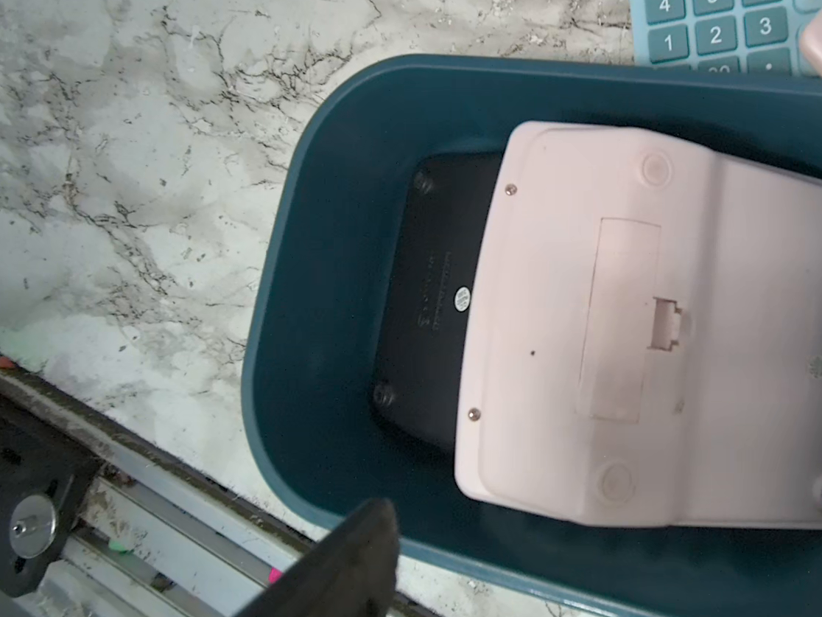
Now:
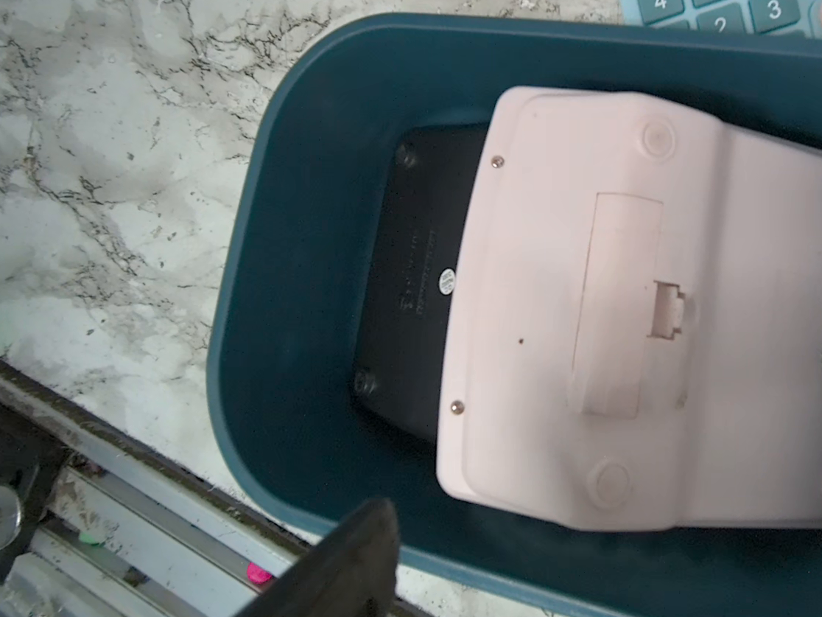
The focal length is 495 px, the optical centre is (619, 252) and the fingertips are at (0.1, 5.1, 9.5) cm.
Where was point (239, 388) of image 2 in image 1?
[270, 398]
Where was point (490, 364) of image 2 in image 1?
[505, 374]
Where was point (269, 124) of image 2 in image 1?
[302, 152]
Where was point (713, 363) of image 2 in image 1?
[708, 372]
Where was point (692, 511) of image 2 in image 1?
[691, 511]
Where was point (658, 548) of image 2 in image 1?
[660, 548]
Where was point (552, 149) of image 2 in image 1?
[560, 178]
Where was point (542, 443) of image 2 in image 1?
[552, 446]
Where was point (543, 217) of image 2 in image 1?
[553, 240]
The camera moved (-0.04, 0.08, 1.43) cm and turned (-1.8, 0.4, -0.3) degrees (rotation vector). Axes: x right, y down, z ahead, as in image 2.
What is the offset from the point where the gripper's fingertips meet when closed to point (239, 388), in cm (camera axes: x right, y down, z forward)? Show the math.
In image 1: (270, 398)
Lens distortion: small
Without the rotation = (270, 398) rotated by (1.8, -0.4, 0.3) degrees = (267, 380)
Parallax in x = 267 - 239 = 28 px
Pixels from centre = 267 - 619 = -352 px
Depth = (focal length · move right - pixels from centre · move ahead) / parallax = (495 · (-0.04) - (-352) · 1.43) / 28 = (-19.8 - (-503.36)) / 28 = 483.56 / 28 = 17.3 cm
Right of the camera ≈ -13.4 cm
Down from the camera ≈ 4.4 cm
Offset = (right, down, depth) - fingertips = (-13.4, 4.4, 17.3) - (0.1, 5.1, 9.5) = (-13.5, -0.7, 7.8) cm
Is that point where the fingertips would close? no
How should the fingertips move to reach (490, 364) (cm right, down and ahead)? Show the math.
In image 1: (505, 374)
Lens distortion: small, but non-square pixels can throw off triangulation
Estimated depth ≈ 14.4 cm
Right of the camera ≈ -3.8 cm
Down from the camera ≈ 3.0 cm
Offset = (right, down, depth) - fingertips = (-3.8, 3.0, 14.4) - (0.1, 5.1, 9.5) = (-3.9, -2.1, 4.9) cm
Is that point where the fingertips would close? no
